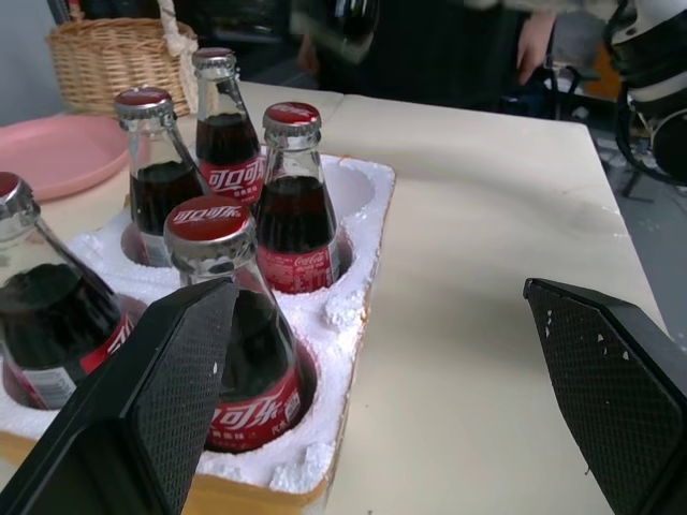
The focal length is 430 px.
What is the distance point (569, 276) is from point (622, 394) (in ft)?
1.188

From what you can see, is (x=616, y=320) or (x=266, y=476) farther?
(x=266, y=476)

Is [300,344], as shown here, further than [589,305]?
Yes

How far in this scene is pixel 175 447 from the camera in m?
0.067

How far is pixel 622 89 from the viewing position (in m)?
0.335

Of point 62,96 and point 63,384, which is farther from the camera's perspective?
point 62,96

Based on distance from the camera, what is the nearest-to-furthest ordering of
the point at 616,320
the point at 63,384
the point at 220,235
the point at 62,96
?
the point at 616,320 < the point at 220,235 < the point at 63,384 < the point at 62,96

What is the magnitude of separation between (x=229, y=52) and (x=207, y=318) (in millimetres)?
250

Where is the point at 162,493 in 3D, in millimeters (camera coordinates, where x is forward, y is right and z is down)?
(62, -27, 35)

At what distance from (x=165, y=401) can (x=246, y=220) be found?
0.276 feet

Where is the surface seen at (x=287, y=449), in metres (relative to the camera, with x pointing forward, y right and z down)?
(0.168, -0.022, 0.075)

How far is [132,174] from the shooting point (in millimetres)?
234

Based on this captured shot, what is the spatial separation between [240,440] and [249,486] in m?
0.021

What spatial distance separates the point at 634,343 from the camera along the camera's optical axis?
2.60 inches

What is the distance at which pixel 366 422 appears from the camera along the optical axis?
27.2 cm

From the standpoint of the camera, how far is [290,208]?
0.735ft

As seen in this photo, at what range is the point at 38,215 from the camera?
15.9 cm

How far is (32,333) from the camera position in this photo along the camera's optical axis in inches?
6.60

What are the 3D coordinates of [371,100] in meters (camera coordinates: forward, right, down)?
(0.767, 0.052, -0.288)

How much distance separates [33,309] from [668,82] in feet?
1.323

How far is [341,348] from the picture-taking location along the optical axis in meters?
0.205

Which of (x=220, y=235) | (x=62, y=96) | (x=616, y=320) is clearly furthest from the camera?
(x=62, y=96)

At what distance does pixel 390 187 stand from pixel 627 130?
0.214 m
